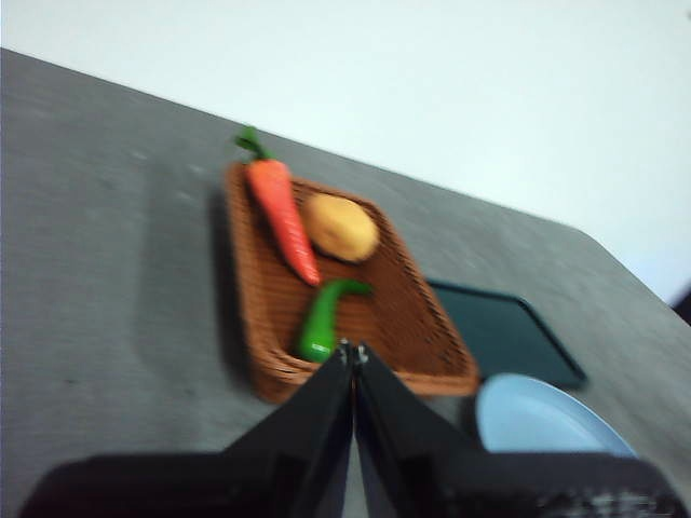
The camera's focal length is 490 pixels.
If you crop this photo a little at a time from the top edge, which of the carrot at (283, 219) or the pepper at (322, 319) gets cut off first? the carrot
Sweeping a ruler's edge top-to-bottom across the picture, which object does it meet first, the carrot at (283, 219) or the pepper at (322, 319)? the carrot
